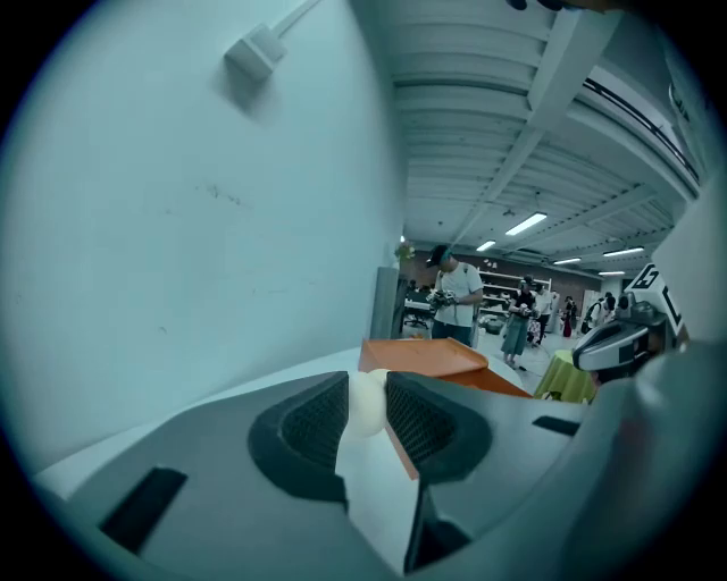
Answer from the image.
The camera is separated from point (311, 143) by 13.3 inches.
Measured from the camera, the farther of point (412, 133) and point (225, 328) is point (412, 133).
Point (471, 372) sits 12.2 inches from the camera.
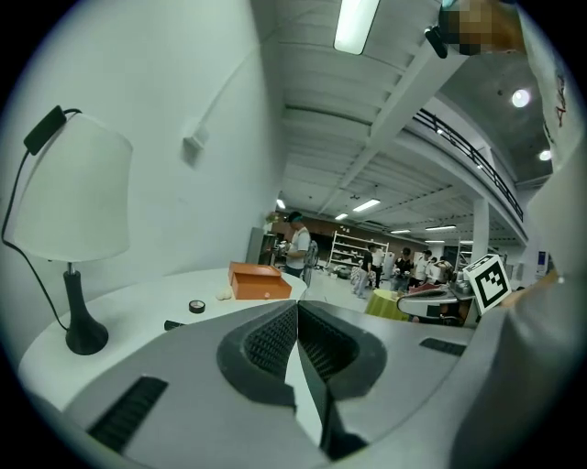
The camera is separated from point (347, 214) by 166.1 inches.
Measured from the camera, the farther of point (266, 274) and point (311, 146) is point (311, 146).
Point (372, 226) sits 177.0 inches from the camera.
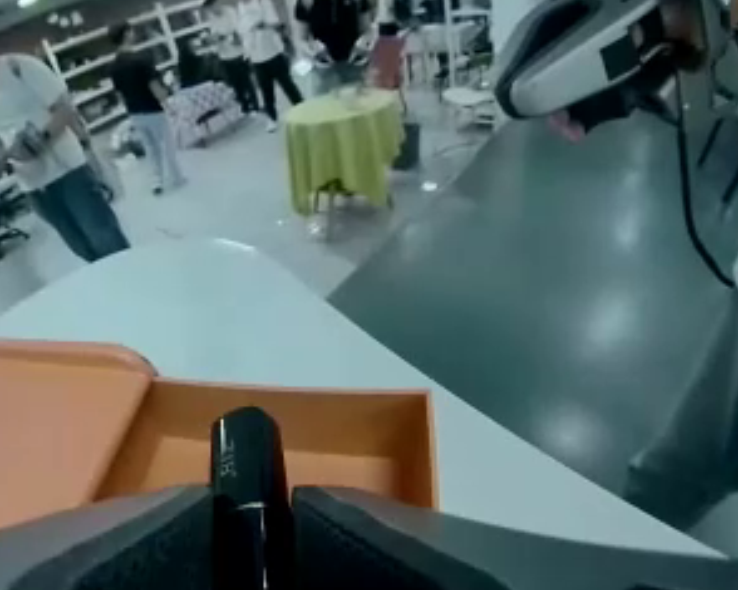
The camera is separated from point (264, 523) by 3.8 inches.
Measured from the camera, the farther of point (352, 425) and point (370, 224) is point (370, 224).
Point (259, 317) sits 10.3 inches from the camera.
